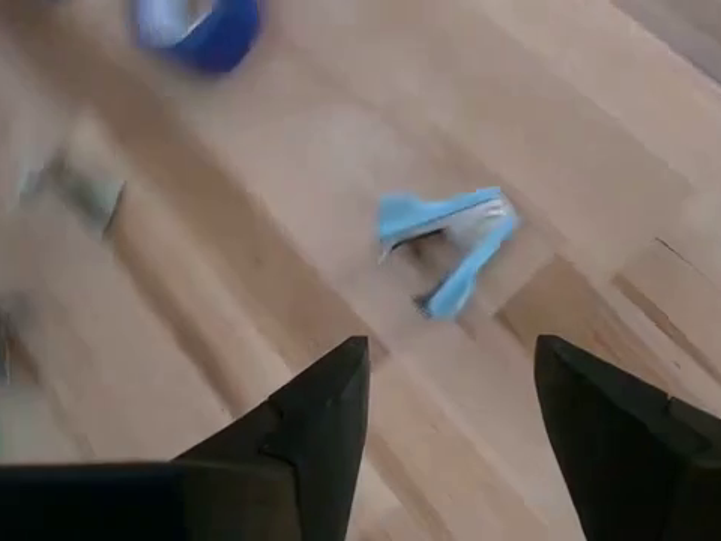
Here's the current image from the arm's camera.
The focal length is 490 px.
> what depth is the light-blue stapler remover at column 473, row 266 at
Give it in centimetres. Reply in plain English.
The light-blue stapler remover at column 473, row 266 lies at roughly 18.9 cm from the camera.
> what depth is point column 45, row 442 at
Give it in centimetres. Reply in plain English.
Point column 45, row 442 lies at roughly 31.6 cm from the camera.
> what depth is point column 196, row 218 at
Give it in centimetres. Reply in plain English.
Point column 196, row 218 lies at roughly 26.9 cm from the camera.
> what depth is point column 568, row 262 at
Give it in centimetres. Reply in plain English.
Point column 568, row 262 lies at roughly 18.8 cm from the camera.
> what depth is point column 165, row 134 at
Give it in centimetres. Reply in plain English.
Point column 165, row 134 lies at roughly 27.9 cm from the camera.
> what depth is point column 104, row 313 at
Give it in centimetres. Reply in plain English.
Point column 104, row 313 lies at roughly 29.6 cm from the camera.
